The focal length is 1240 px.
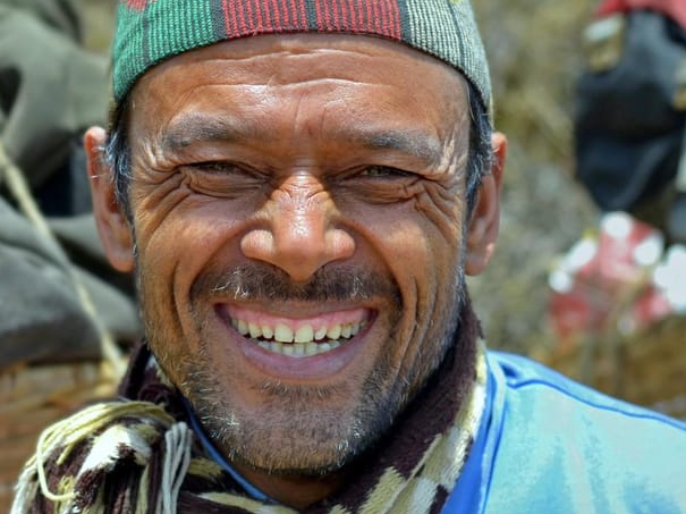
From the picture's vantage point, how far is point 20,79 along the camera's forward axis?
2.44 meters

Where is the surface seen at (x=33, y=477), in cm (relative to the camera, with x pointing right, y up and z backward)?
(-44, -31, -177)

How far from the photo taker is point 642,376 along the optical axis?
11.2ft

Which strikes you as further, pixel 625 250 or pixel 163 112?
pixel 625 250

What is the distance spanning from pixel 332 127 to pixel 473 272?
0.40m

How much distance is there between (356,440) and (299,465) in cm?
8

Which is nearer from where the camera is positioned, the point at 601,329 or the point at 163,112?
the point at 163,112

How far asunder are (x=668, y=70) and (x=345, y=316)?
1.86 meters

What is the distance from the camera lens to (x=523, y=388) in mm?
1849

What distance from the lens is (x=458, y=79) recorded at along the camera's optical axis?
1.67 meters

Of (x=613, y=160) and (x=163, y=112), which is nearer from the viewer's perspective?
(x=163, y=112)

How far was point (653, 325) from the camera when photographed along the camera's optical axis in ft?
11.2

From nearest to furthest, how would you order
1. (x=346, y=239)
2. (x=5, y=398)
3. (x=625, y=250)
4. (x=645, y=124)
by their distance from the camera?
(x=346, y=239) < (x=5, y=398) < (x=645, y=124) < (x=625, y=250)

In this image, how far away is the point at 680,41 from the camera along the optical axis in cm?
325

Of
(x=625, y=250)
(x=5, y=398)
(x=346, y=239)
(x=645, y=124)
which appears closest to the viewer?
(x=346, y=239)

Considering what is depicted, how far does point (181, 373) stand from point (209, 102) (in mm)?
372

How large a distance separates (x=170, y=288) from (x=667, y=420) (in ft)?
2.46

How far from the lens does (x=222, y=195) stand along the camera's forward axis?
5.30 ft

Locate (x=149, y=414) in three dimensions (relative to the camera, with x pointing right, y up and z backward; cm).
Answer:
(-28, -22, -177)

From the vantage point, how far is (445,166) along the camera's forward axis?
1653 mm

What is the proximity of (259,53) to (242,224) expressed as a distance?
0.72 feet

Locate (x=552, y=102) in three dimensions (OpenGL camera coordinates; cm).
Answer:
(111, 82, -654)

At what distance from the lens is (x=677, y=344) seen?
11.0 feet
